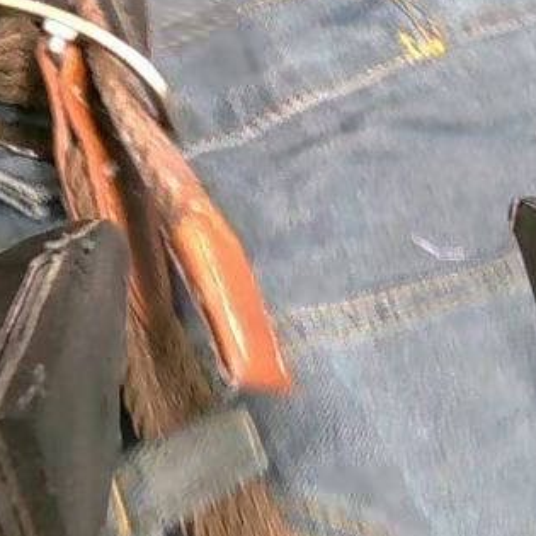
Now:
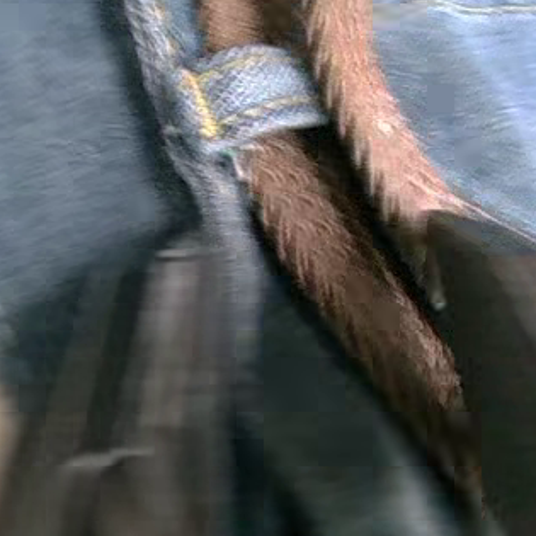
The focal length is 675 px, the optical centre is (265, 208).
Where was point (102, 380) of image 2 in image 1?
on the gripper
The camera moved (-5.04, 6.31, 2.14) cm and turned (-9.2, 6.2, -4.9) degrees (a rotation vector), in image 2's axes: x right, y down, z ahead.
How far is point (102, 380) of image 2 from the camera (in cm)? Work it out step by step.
Match in image 1: it moves with the camera, so can't triangulate
Depth by eye ≈ 6.0 cm
